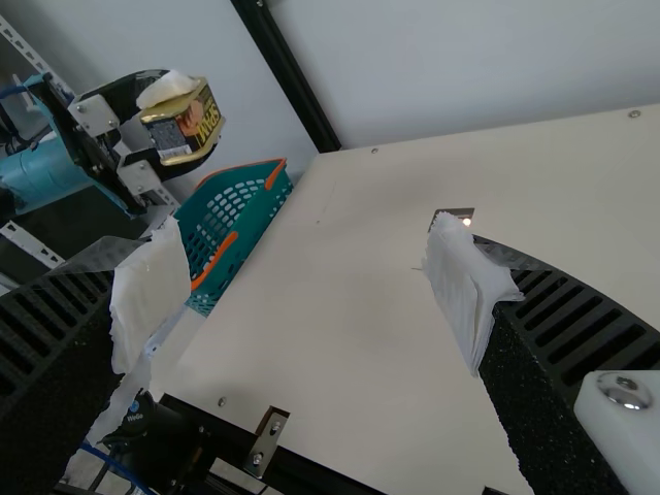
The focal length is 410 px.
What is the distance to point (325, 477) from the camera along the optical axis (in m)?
0.444

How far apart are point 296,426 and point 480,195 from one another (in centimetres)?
42.3

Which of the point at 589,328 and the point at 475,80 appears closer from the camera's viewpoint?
the point at 589,328

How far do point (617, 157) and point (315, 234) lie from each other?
47.7 centimetres

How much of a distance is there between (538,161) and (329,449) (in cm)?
50.1

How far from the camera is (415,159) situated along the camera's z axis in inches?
29.92

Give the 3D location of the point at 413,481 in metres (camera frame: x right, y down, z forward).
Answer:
(0.082, 0.234, 0.401)

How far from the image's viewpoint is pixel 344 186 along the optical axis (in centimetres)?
81.1

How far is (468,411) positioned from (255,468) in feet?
0.872

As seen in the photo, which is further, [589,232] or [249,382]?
[249,382]

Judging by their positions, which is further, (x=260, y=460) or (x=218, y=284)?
(x=218, y=284)

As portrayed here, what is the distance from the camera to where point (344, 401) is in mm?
495

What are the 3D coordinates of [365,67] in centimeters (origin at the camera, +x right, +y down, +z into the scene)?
(6.7, -34.6, 77.9)

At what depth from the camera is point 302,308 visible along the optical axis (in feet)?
2.089

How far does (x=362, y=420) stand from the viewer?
1.540ft

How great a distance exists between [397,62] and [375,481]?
671 millimetres

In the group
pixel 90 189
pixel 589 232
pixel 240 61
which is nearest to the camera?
pixel 589 232

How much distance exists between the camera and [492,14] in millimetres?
615

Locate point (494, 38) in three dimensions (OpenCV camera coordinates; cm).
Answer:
(26.0, -33.1, 63.8)

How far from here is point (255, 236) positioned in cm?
82.2

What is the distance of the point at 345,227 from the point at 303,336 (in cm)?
21.9

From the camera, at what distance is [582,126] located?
2.013 feet

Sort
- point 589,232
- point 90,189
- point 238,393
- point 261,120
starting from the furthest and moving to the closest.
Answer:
point 90,189 > point 261,120 > point 238,393 > point 589,232
